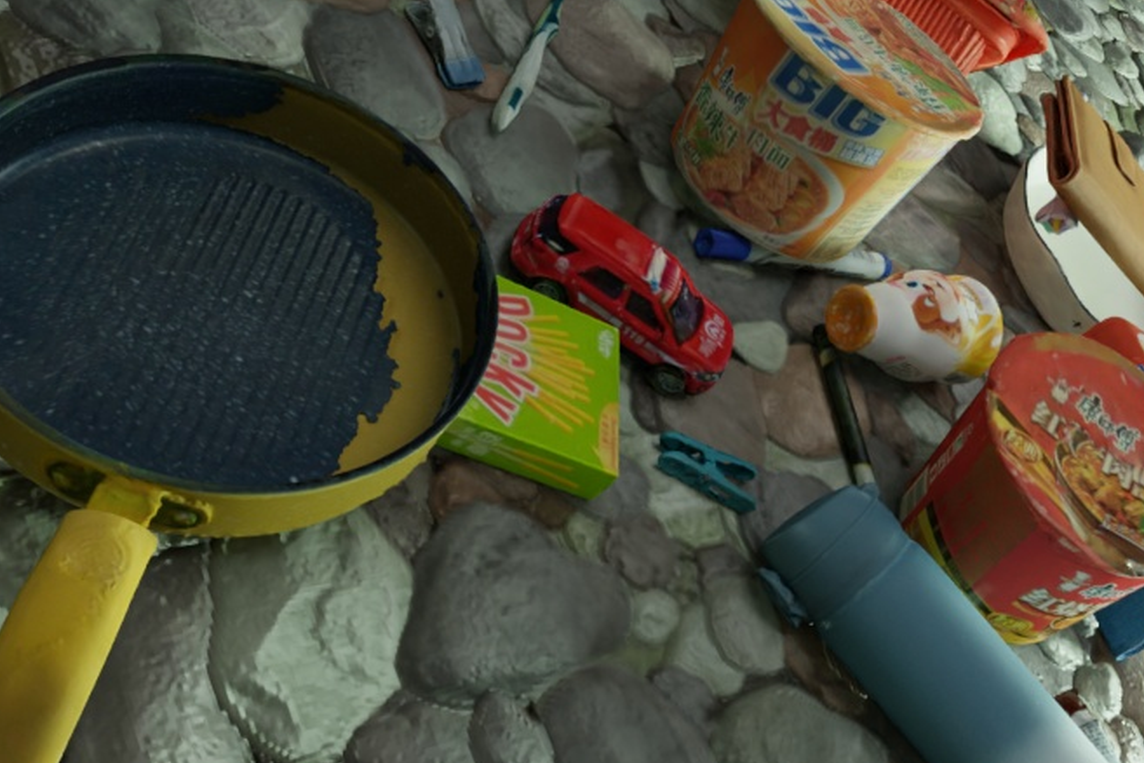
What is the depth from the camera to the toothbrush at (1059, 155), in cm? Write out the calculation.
Opposite edges: (1059, 81), (1059, 231)
Real span across the view ≈ 10.3 cm
Span in the image = 231 - 81 = 150 px
Focal length ≈ 1600 px
Distance = focal length · real span / span in the image = 1600 · 10.3 / 150 = 109.9 cm
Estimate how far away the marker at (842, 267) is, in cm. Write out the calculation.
Opposite edges: (691, 243), (896, 267)
Real span across the view ≈ 11.5 cm
Span in the image = √((896 - 691)² + (267 - 243)²) = 206 px
Distance = focal length · real span / span in the image = 1600 · 11.5 / 206 = 89.3 cm
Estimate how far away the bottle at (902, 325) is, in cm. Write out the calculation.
Opposite edges: (822, 326), (1004, 325)
Real span across the view ≈ 10.0 cm
Span in the image = √((1004 - 822)² + (326 - 325)²) = 182 px
Distance = focal length · real span / span in the image = 1600 · 10.0 / 182 = 87.9 cm
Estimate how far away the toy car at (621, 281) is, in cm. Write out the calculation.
Opposite edges: (526, 215), (725, 370)
Real span across the view ≈ 12.0 cm
Span in the image = √((725 - 526)² + (370 - 215)²) = 252 px
Distance = focal length · real span / span in the image = 1600 · 12.0 / 252 = 76.2 cm
